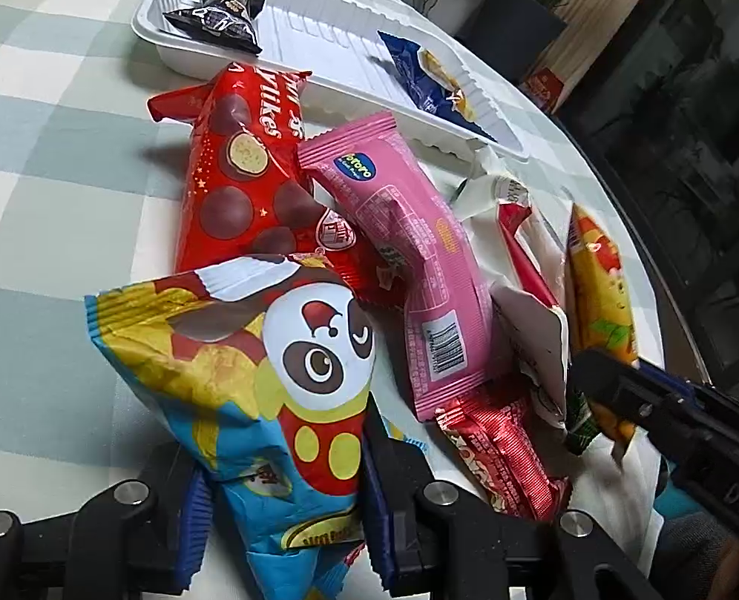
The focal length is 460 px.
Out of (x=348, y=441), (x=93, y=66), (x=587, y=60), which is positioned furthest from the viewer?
(x=587, y=60)

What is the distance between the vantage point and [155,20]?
211mm

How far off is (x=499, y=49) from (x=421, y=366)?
2.505 metres

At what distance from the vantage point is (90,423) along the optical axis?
0.113m

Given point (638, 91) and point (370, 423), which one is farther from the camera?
point (638, 91)

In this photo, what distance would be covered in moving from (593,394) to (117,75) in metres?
0.282

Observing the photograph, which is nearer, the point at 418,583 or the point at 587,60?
the point at 418,583

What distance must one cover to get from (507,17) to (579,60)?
629 mm

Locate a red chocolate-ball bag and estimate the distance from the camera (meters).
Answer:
[240,170], 0.147 meters

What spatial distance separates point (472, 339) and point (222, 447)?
0.382ft

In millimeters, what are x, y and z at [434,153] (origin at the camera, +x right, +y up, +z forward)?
(48, 103, 312)

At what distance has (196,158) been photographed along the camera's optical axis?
0.501 feet

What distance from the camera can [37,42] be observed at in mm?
188

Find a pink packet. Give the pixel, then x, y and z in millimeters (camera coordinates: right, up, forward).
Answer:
(411,259), at (15, 15, 166)

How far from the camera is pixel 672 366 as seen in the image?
6.024 feet

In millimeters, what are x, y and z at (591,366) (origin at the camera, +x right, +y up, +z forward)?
(90, -26, 166)

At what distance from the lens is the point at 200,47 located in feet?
0.664

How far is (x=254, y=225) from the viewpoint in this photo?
14.7cm

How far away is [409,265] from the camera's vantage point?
0.168 m
